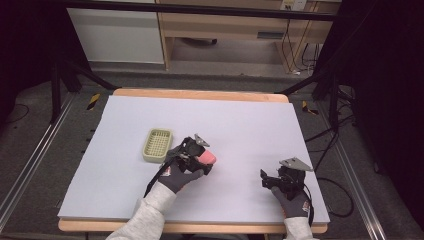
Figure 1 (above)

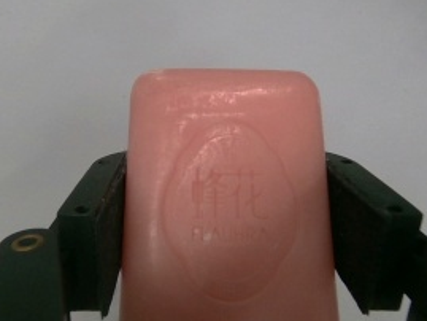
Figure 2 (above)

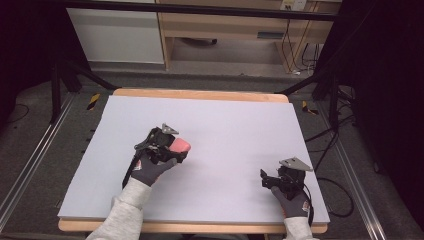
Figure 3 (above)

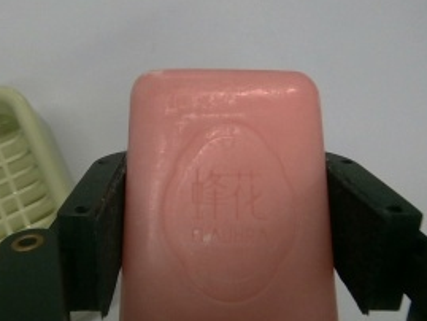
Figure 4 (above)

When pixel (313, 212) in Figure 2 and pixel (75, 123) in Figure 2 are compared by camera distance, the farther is pixel (75, 123) in Figure 2.
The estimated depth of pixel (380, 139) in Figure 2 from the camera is eighteen centimetres.
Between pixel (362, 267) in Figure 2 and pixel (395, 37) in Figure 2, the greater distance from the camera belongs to pixel (395, 37) in Figure 2.
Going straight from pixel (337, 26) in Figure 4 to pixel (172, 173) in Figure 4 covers twenty-two centimetres.
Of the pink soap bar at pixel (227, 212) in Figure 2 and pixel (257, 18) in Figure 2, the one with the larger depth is pixel (257, 18) in Figure 2.
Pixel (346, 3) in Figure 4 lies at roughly twenty-six centimetres from the camera.
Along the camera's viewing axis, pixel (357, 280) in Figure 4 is eight centimetres out.
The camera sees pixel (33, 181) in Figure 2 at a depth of fifteen centimetres.
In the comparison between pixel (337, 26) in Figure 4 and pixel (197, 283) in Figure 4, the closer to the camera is pixel (197, 283) in Figure 4.
